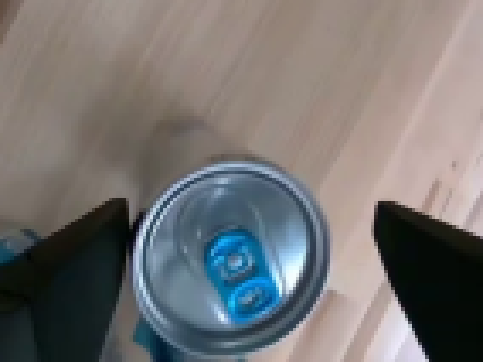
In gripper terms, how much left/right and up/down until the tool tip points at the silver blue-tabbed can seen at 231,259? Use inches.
The move is 0.3 inches to the left and 0.5 inches down.
